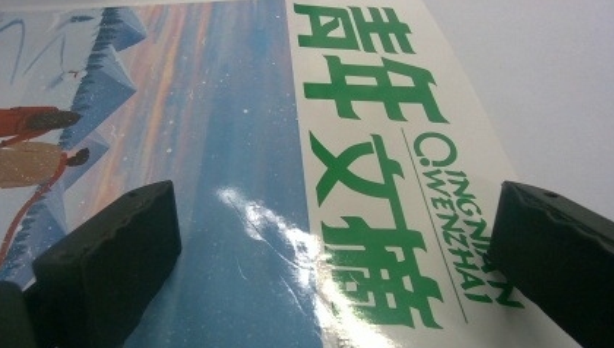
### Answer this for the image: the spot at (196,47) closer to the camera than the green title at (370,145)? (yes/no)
No

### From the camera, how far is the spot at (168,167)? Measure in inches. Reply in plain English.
From the lens, the spot at (168,167) is about 4.4 inches away.

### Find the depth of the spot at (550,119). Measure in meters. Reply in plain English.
In this image, the depth of the spot at (550,119) is roughly 0.145 meters.

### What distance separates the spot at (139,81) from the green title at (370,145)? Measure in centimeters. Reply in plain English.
The spot at (139,81) and the green title at (370,145) sit about 10.1 centimeters from each other.

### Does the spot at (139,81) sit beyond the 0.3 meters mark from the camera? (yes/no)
No

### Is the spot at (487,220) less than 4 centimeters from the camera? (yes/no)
No

